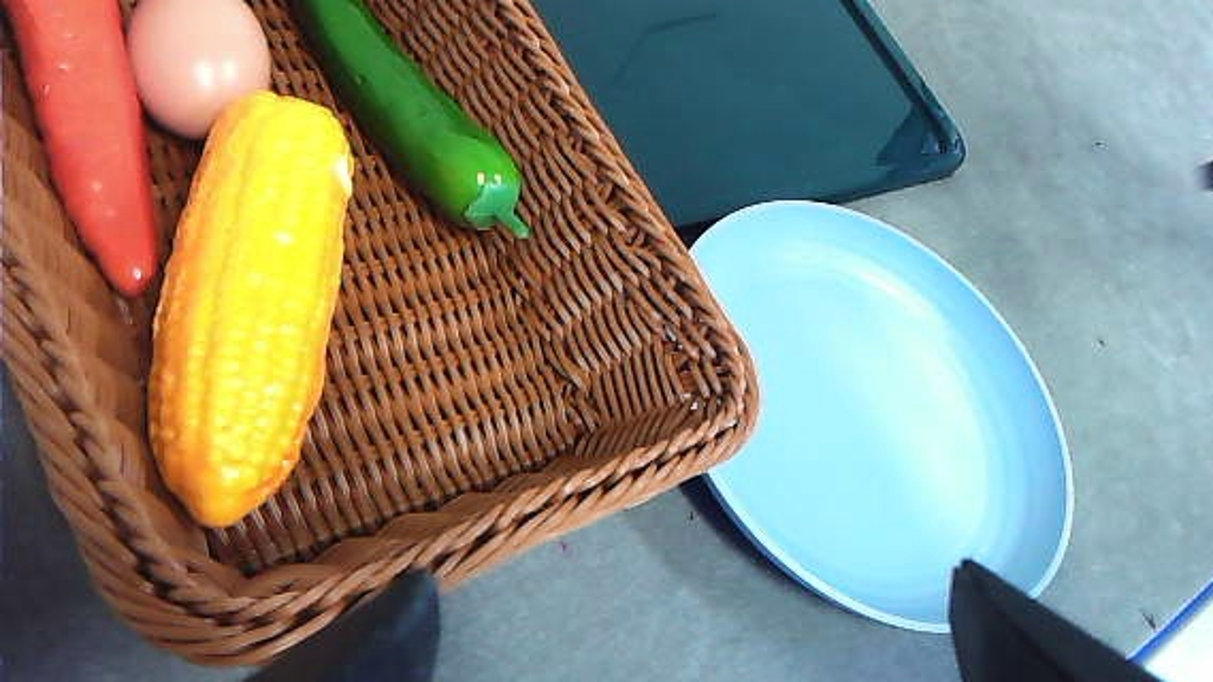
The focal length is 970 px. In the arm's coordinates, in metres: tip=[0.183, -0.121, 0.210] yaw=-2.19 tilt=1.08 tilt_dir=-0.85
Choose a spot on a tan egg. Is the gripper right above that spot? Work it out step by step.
Tan egg: at (199, 54)
Spot straight below the gripper: below the picture
Error right in the picture ~ -0.120 m
Error up in the picture ~ 0.213 m
Picture right, in the arm's axes = (cos(yaw), sin(yaw)) = (cos(-2.19), sin(-2.19)) = (-0.580, -0.814)
Picture up, in the arm's axes = (-sin(yaw), cos(yaw)) = (0.814, -0.580)
Move = error right * picture right + error up * picture up = -0.120 * (-0.580, -0.814) + 0.213 * (0.814, -0.580) = (0.243, -0.026) m
Target = tip + move = (0.183, -0.121) + (0.243, -0.026) = (0.426, -0.147) m
Distance to move = sqrt(0.243**2 + (-0.026)**2) = 0.244 m
Lined up (within 0.02 m)? 0.244 >= 0.02, so no
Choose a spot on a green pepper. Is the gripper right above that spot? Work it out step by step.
Green pepper: at (395, 92)
Spot straight below the gripper: below the picture
Error right in the picture ~ -0.062 m
Error up in the picture ~ 0.240 m
Picture right, in the arm's axes = (cos(yaw), sin(yaw)) = (cos(-2.19), sin(-2.19)) = (-0.580, -0.814)
Picture up, in the arm's axes = (-sin(yaw), cos(yaw)) = (0.814, -0.580)
Move = error right * picture right + error up * picture up = -0.062 * (-0.580, -0.814) + 0.240 * (0.814, -0.580) = (0.231, -0.089) m
Target = tip + move = (0.183, -0.121) + (0.231, -0.089) = (0.414, -0.210) m
Distance to move = sqrt(0.231**2 + (-0.089)**2) = 0.248 m
Lined up (within 0.02 m)? 0.248 >= 0.02, so no
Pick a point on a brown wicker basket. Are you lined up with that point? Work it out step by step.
Brown wicker basket: at (510, 348)
Spot straight below the gripper: below the picture
Error right in the picture ~ -0.001 m
Error up in the picture ~ 0.167 m
Picture right, in the arm's axes = (cos(yaw), sin(yaw)) = (cos(-2.19), sin(-2.19)) = (-0.580, -0.814)
Picture up, in the arm's axes = (-sin(yaw), cos(yaw)) = (0.814, -0.580)
Move = error right * picture right + error up * picture up = -0.001 * (-0.580, -0.814) + 0.167 * (0.814, -0.580) = (0.137, -0.096) m
Target = tip + move = (0.183, -0.121) + (0.137, -0.096) = (0.320, -0.217) m
Distance to move = sqrt(0.137**2 + (-0.096)**2) = 0.167 m
Lined up (within 0.02 m)? 0.167 >= 0.02, so no
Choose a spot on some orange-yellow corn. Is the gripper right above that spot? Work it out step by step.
Orange-yellow corn: at (246, 305)
Spot straight below the gripper: below the picture
Error right in the picture ~ -0.082 m
Error up in the picture ~ 0.123 m
Picture right, in the arm's axes = (cos(yaw), sin(yaw)) = (cos(-2.19), sin(-2.19)) = (-0.580, -0.814)
Picture up, in the arm's axes = (-sin(yaw), cos(yaw)) = (0.814, -0.580)
Move = error right * picture right + error up * picture up = -0.082 * (-0.580, -0.814) + 0.123 * (0.814, -0.580) = (0.148, -0.005) m
Target = tip + move = (0.183, -0.121) + (0.148, -0.005) = (0.331, -0.126) m
Distance to move = sqrt(0.148**2 + (-0.005)**2) = 0.148 m
Lined up (within 0.02 m)? 0.148 >= 0.02, so no
